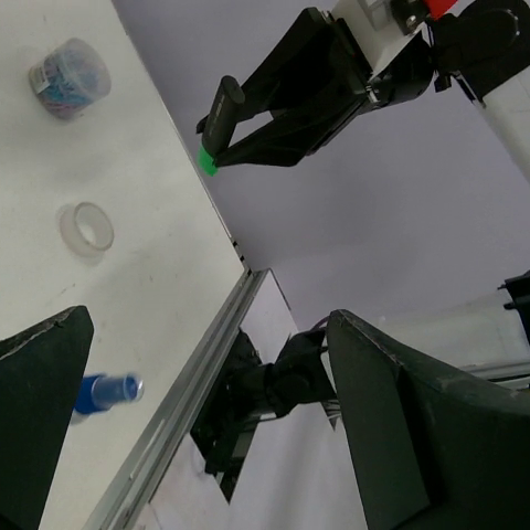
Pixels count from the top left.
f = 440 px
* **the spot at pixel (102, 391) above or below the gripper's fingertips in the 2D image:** below
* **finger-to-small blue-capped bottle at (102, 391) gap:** 13 cm
